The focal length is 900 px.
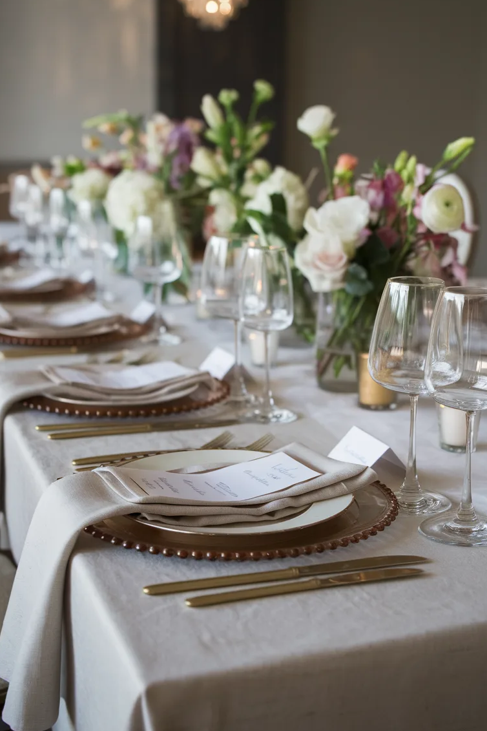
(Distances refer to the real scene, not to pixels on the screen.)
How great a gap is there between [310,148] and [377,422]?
5.57 metres

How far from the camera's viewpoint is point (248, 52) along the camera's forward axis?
248 inches

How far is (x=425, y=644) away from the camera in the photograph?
731 millimetres

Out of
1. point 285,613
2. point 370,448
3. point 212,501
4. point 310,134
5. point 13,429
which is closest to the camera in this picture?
point 285,613

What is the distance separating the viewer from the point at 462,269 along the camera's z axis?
154cm

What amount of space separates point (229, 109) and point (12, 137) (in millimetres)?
4311

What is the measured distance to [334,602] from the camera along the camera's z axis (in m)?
0.78

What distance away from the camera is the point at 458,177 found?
2763mm

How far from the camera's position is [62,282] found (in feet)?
8.06

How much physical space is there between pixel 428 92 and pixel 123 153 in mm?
4701

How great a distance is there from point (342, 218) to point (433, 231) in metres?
0.15

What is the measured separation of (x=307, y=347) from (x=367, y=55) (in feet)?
17.8

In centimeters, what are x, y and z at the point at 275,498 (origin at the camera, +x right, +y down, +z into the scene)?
(3, 14, 92)

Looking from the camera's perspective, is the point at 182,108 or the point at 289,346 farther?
the point at 182,108

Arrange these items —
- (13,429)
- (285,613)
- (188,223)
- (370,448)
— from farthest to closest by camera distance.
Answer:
(188,223) > (13,429) > (370,448) > (285,613)

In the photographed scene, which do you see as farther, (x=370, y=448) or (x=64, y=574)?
(x=370, y=448)

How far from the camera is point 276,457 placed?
1.05 meters

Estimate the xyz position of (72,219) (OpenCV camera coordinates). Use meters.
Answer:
(-0.53, -0.45, 2.78)

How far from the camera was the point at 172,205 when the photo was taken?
231cm

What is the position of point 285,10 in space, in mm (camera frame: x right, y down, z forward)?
(298, -2503, 6347)

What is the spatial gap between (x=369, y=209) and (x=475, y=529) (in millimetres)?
645

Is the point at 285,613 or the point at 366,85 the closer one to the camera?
the point at 285,613

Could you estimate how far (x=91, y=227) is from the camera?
248 centimetres
